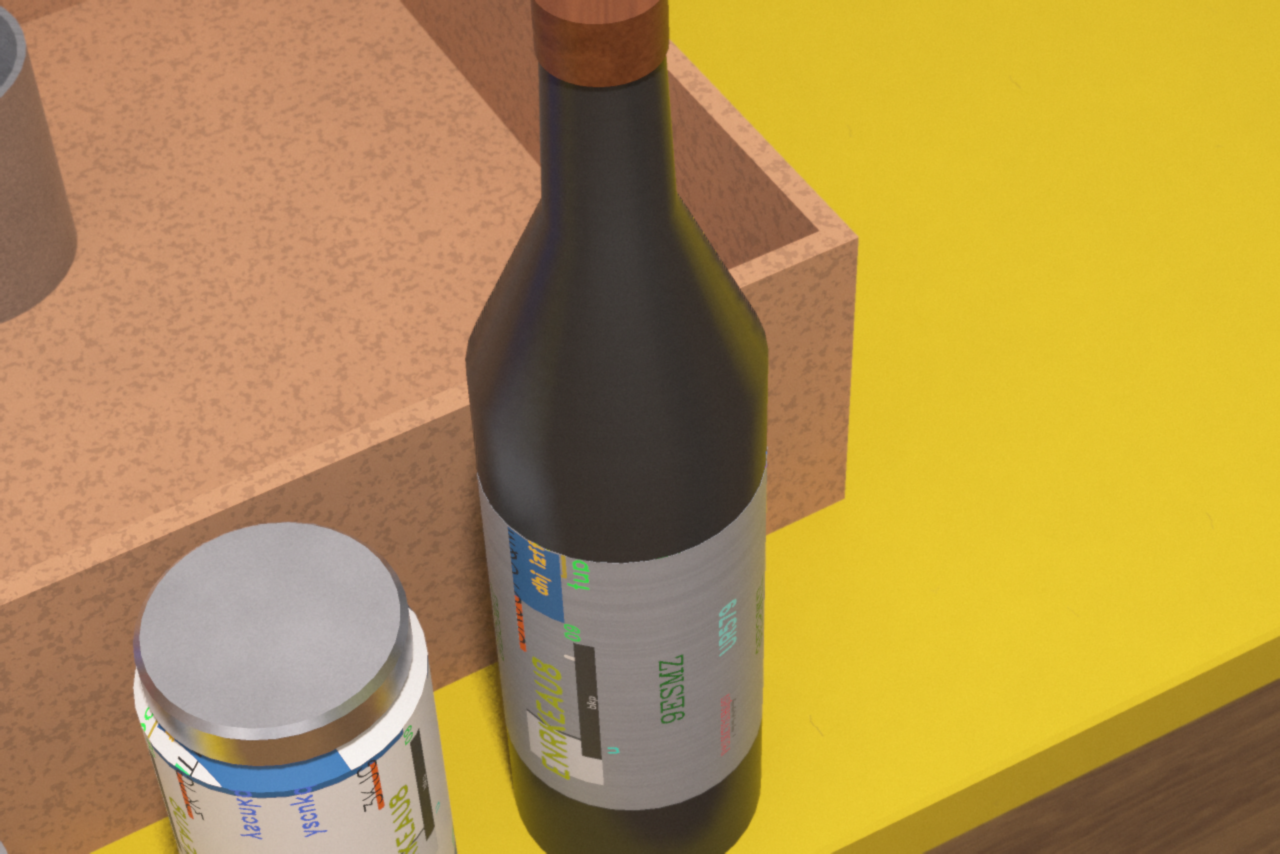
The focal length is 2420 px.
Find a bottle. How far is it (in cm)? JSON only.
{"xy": [622, 469], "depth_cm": 58.1}
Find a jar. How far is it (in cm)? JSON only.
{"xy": [290, 699], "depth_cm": 59.5}
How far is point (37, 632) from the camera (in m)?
0.656
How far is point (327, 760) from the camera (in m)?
0.602
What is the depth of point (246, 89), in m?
0.969
